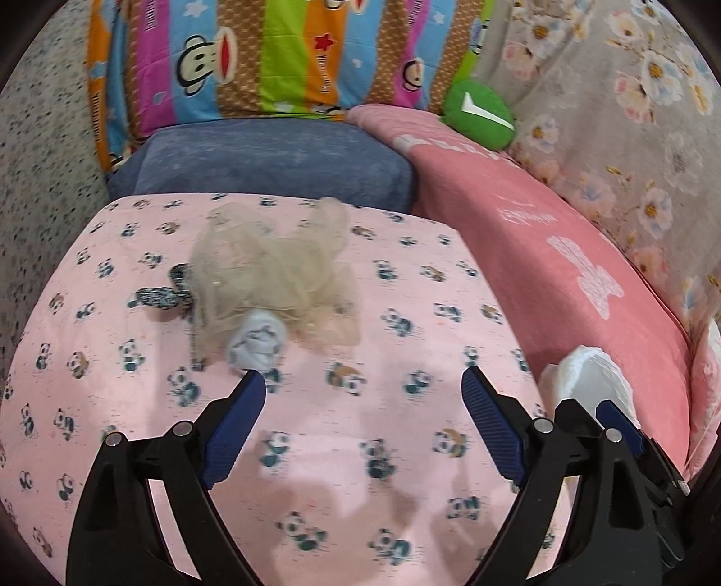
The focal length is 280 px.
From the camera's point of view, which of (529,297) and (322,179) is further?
(322,179)

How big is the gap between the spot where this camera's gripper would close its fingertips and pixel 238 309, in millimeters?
123

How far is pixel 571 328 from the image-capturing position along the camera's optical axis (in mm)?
393

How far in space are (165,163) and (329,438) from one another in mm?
600

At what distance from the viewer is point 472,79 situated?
922 millimetres

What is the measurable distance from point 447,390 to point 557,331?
1.048ft

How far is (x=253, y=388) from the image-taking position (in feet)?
0.330

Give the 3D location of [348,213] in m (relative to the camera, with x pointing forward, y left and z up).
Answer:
(0.428, 0.021, 0.126)

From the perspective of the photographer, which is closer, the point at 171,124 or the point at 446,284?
the point at 446,284

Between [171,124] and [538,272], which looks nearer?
[538,272]

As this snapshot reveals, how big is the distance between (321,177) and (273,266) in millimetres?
449

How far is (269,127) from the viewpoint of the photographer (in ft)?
2.292

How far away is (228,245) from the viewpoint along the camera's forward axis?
0.671 ft

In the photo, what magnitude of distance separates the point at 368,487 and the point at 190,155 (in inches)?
25.53

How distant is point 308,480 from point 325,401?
7.2 cm

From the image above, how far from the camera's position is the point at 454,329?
1.044 feet

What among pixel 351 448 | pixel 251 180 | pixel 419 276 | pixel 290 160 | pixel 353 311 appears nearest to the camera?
pixel 351 448

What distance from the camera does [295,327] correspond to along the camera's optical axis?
235 mm

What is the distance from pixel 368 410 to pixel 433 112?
4.091ft

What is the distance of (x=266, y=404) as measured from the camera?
21.0cm

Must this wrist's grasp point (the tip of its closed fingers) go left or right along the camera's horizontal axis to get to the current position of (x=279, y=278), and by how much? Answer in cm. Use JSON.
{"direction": "left", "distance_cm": 6.7}

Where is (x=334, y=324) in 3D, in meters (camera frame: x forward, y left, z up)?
(0.281, 0.028, -0.033)

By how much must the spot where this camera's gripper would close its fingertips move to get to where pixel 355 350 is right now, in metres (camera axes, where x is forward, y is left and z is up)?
(0.137, 0.005, -0.022)

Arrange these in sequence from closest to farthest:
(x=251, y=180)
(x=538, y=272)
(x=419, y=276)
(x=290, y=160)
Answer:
1. (x=419, y=276)
2. (x=538, y=272)
3. (x=251, y=180)
4. (x=290, y=160)

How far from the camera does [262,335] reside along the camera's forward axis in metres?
0.211

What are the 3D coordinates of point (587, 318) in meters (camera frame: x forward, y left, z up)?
(0.369, -0.401, -0.046)

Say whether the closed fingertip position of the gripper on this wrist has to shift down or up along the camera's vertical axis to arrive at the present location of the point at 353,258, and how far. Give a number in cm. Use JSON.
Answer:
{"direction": "up", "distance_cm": 7.9}
